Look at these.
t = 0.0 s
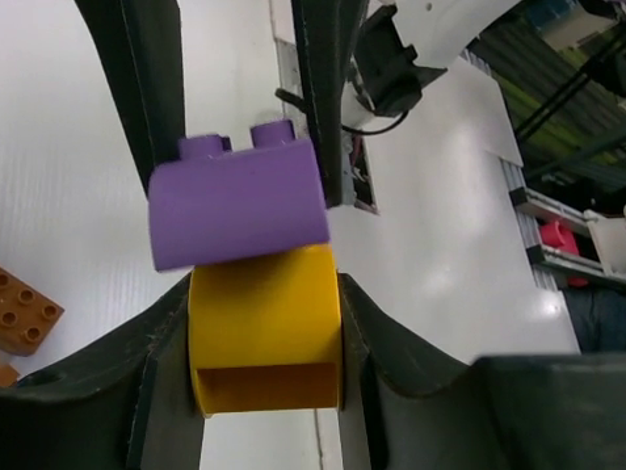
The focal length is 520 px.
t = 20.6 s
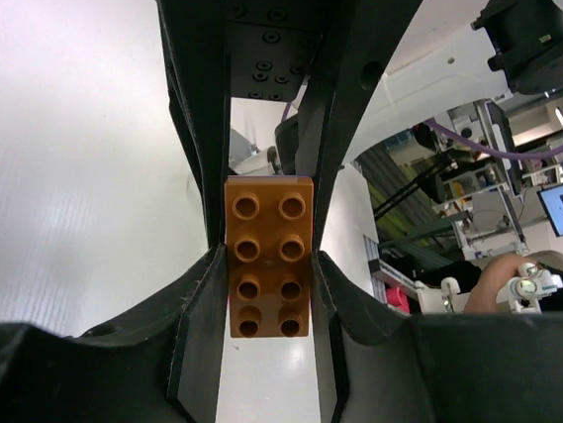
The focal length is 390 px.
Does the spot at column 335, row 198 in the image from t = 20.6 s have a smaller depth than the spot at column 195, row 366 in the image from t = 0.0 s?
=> no
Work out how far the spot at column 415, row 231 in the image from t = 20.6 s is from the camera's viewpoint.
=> approx. 327.4cm
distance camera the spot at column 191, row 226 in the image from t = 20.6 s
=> approx. 45.8cm
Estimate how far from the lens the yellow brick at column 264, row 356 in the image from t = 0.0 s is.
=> approx. 11.1cm
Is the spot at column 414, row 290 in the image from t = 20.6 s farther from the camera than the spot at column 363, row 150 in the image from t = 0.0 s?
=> yes
